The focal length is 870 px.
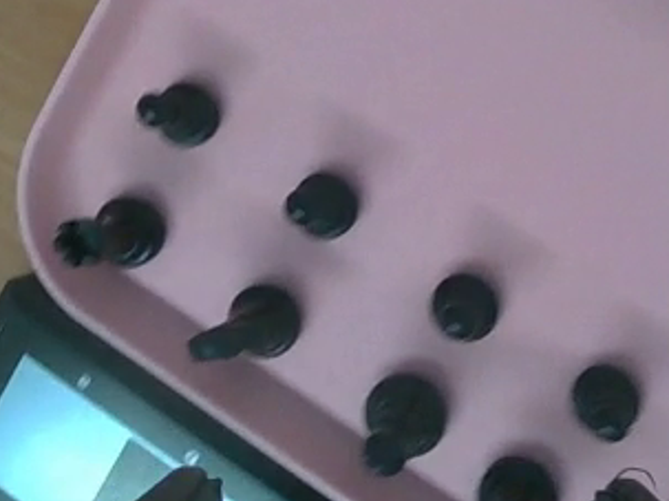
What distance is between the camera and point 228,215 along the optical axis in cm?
21.4

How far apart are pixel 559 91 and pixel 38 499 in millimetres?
160

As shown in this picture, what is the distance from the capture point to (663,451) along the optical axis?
0.192 m

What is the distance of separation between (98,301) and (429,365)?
0.083 m

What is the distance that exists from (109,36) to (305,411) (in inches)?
4.01

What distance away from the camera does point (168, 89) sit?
21.1cm

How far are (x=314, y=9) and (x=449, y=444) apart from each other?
0.352 ft

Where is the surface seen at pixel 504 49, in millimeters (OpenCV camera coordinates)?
(39, -46, 192)

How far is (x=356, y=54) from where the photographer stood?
20.1cm

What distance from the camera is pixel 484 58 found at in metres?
0.194

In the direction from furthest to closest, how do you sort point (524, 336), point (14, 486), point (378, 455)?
point (14, 486), point (524, 336), point (378, 455)

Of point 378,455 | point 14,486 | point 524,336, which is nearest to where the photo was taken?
point 378,455

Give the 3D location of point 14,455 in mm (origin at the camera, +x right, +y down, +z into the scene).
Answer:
(-79, 50, 222)

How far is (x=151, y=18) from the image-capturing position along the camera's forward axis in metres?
0.212

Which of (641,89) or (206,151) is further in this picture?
(206,151)

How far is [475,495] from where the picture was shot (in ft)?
0.669

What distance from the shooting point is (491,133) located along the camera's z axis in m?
0.195

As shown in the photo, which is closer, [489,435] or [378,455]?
[378,455]

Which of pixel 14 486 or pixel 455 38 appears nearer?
pixel 455 38

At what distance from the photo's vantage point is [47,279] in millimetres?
216

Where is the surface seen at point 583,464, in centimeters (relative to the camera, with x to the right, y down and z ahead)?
(5.7, 4.9, 19.7)

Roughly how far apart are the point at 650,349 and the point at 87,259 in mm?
132

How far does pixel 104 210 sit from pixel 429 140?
82 millimetres
